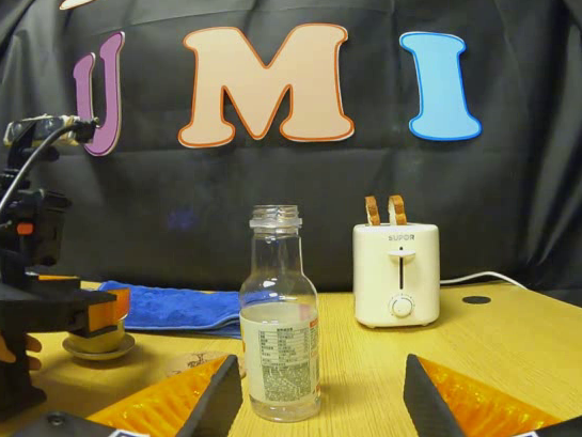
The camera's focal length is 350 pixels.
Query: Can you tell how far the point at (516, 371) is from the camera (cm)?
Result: 28
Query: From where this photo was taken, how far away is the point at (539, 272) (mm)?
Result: 675
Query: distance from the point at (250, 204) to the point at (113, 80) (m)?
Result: 0.50
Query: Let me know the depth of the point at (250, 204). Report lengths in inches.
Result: 29
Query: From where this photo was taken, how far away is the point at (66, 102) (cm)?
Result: 74
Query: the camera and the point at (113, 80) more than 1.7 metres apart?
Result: No.
